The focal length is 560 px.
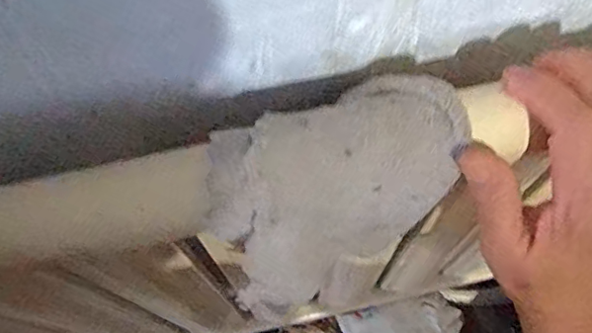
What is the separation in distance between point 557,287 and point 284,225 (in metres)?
0.141

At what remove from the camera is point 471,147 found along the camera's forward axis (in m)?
0.259

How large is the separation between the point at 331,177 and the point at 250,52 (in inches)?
2.97

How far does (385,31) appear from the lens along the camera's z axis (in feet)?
0.947

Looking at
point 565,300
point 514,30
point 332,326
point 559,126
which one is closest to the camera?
point 559,126

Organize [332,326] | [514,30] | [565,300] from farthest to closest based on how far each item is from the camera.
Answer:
[332,326] → [514,30] → [565,300]

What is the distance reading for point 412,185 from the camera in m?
0.270

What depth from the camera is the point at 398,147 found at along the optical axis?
10.19 inches

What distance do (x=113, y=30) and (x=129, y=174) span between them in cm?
6.9

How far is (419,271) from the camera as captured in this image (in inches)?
28.15

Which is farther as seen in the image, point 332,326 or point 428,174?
point 332,326

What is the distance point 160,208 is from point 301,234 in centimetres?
7.2

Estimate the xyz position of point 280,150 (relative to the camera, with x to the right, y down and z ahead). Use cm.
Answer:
(-0.7, -0.7, 25.8)

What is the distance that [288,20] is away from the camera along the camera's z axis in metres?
0.263

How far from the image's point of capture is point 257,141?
25.7 cm

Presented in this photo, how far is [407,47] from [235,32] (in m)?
0.100

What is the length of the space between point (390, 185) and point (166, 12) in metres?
0.127

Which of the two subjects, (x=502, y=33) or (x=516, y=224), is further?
(x=502, y=33)

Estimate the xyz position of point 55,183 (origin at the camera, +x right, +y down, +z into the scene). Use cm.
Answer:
(-11.7, 0.8, 27.2)

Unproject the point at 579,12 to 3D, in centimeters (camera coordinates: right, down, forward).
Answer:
(15.6, -8.5, 31.0)

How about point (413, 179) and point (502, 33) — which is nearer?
point (413, 179)

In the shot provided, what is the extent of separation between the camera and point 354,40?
0.290 m

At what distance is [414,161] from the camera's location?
26.0 cm
